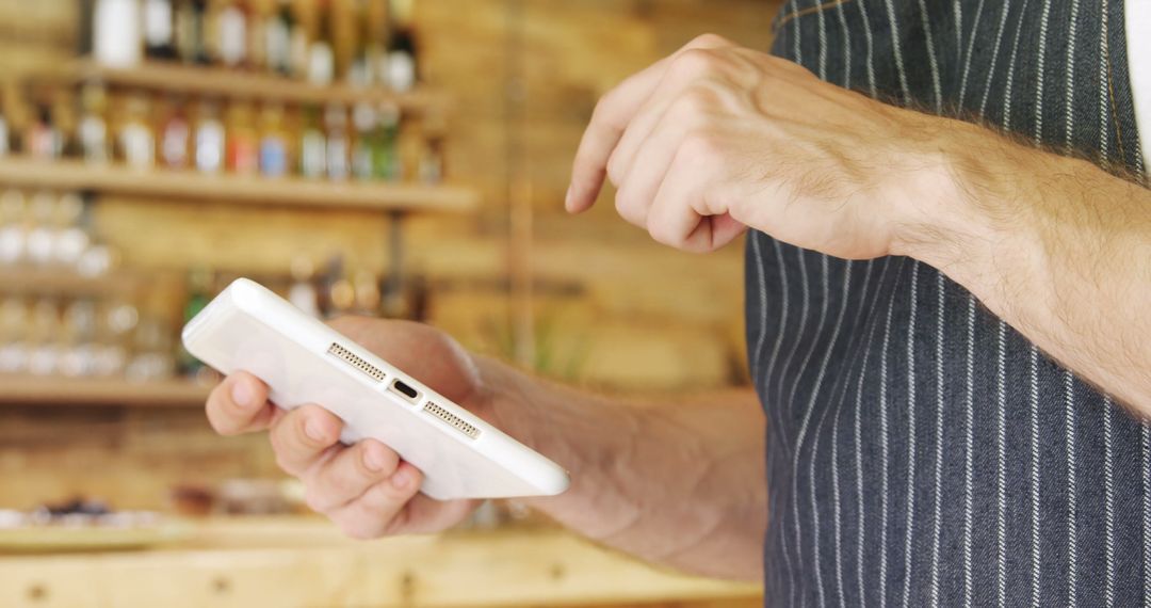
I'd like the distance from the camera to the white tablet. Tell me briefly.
Somewhere near 68.9 cm.

